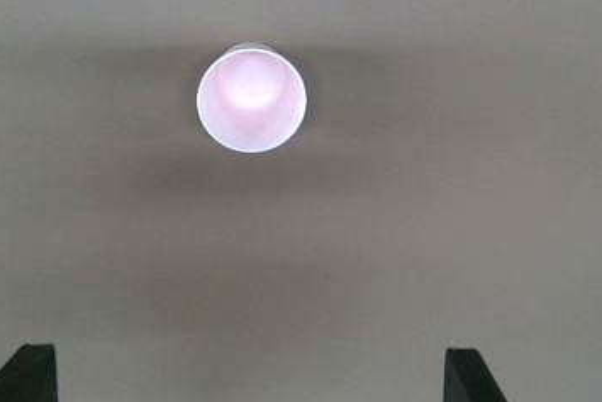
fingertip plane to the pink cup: 38.2 centimeters.
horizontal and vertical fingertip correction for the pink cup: 2.7 centimeters left / 4.1 centimeters up.
